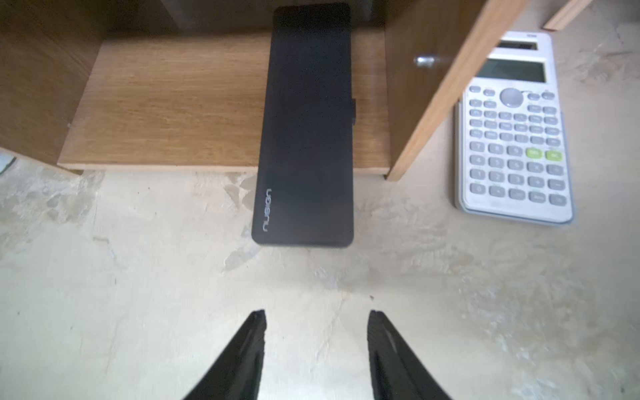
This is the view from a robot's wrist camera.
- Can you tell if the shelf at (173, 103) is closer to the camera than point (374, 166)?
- No
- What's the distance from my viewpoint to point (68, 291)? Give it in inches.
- 7.8 inches
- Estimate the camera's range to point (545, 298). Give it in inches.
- 6.6 inches
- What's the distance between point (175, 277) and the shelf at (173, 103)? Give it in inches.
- 6.0 inches
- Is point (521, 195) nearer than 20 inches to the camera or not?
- Yes
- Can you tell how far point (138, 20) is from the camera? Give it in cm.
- 27.6 centimeters
